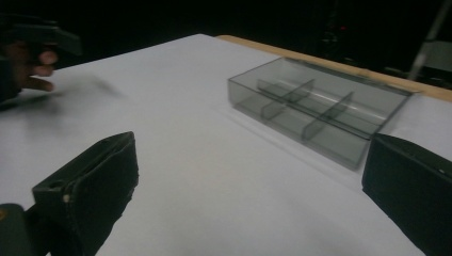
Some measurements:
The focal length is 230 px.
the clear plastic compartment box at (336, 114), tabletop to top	4.6 centimeters.
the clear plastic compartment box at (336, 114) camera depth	29.9 centimeters.
